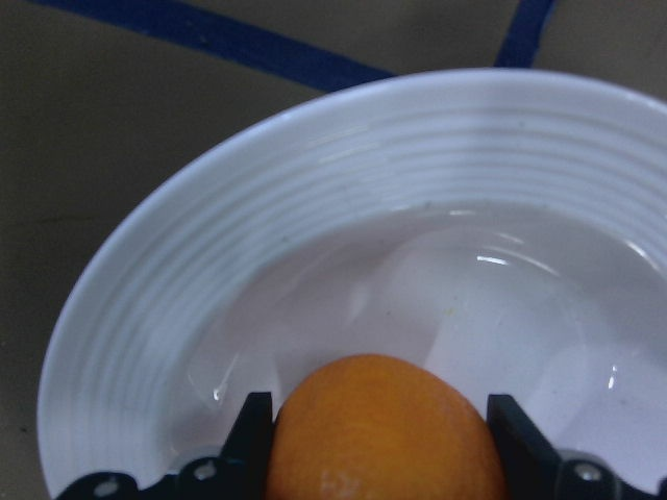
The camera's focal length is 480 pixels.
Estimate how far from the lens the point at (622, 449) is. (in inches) It's roughly 6.5 inches from the lens.
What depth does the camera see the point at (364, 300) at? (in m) 0.153 metres.
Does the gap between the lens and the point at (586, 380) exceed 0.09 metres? yes
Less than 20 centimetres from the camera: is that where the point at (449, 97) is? yes
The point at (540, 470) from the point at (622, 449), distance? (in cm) About 7.5 centimetres.
